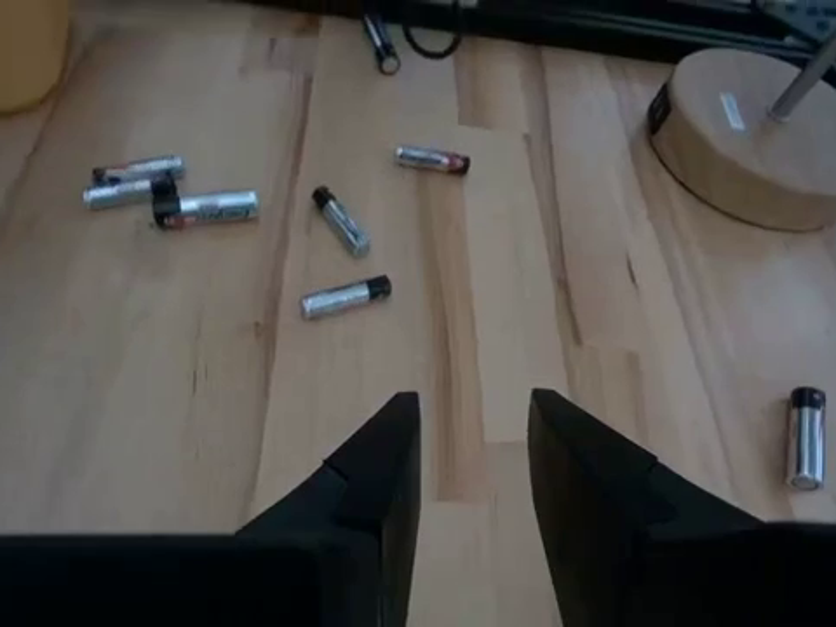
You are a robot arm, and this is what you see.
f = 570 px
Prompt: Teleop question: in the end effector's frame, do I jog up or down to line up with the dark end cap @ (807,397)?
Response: Down.

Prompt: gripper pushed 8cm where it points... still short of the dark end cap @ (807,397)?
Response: Yes.

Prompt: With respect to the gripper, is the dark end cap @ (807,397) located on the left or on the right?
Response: Right.

